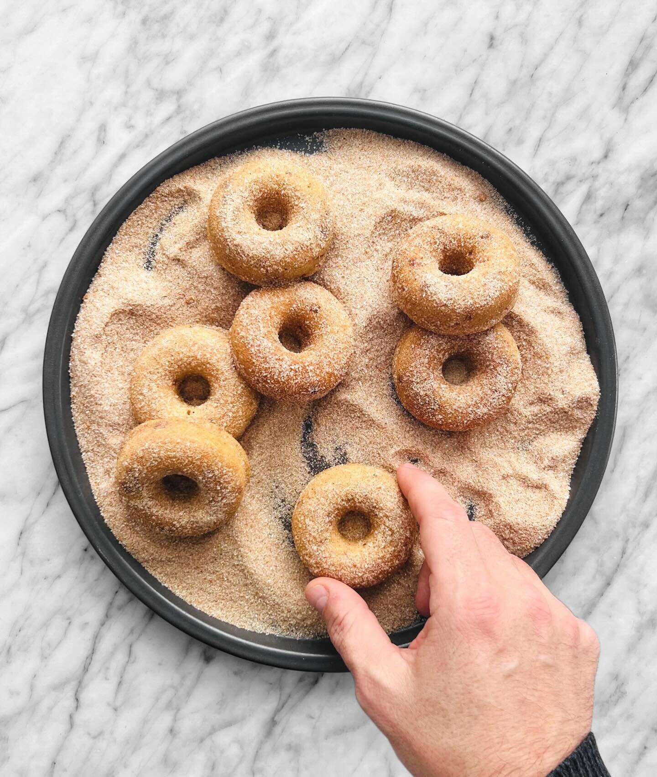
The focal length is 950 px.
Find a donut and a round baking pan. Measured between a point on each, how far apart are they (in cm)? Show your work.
Donut: pixel (182, 476), depth ≈ 50.6 cm
Round baking pan: pixel (296, 137), depth ≈ 52.9 cm
Difference in the image plane ≈ 19.6 cm
Depth difference = 52.9 - 50.6 = 2.3 cm
Straight-line distance = √(difference in the image plane² + depth difference²) = √(19.6² + 2.3²) = 19.7 cm
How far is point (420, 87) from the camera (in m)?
0.548
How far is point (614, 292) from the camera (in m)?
0.550
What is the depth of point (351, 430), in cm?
51.9
